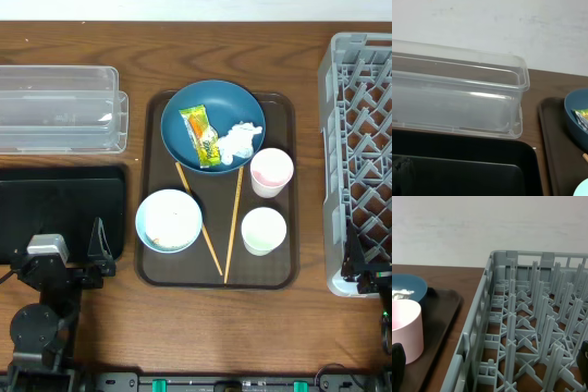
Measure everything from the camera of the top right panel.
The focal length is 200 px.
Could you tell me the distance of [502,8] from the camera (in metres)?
0.529

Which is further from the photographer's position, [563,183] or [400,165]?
[563,183]

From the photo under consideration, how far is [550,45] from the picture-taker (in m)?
0.570

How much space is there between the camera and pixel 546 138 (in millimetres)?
347

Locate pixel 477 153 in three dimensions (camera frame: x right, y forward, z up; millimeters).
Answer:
(-18, 298, -82)

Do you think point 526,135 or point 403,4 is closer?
point 526,135

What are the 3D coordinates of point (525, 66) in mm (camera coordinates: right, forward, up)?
(65, 362, 58)

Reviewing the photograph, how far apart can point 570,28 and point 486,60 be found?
286mm

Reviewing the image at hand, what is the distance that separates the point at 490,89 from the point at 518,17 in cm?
31.6

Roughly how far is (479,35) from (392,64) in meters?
0.244

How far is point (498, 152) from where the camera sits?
29.7cm

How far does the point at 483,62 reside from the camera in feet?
1.379

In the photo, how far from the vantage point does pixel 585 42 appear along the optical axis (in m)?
0.557

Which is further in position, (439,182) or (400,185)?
(439,182)

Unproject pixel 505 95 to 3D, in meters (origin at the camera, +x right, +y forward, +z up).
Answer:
(0.025, 0.314, 0.004)

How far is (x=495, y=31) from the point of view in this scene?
1.847 feet

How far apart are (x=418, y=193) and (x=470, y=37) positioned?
1.436 feet

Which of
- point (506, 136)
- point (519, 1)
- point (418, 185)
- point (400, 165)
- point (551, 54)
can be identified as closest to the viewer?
point (400, 165)

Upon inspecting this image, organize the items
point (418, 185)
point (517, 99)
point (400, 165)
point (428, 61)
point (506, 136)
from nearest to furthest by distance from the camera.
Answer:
point (400, 165) < point (418, 185) < point (517, 99) < point (506, 136) < point (428, 61)

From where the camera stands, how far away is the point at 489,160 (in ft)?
0.994

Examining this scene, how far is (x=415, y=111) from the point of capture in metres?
0.351

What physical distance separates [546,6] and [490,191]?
1.530 ft

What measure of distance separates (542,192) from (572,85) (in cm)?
39.5
